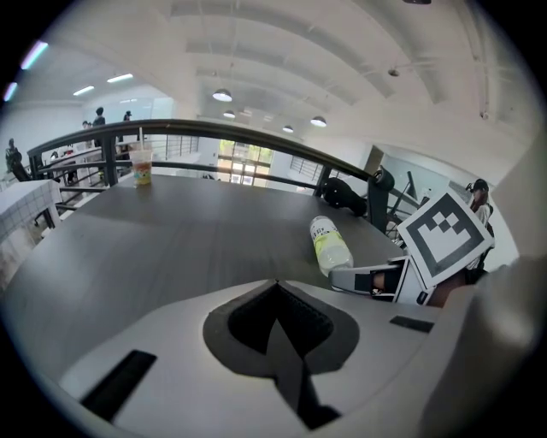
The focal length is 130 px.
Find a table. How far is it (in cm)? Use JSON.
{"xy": [170, 249], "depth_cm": 18.5}
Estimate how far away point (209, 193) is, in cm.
43.6
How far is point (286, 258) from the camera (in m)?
0.25
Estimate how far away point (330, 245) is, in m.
0.23
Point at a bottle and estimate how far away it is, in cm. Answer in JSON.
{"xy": [329, 245], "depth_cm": 23.5}
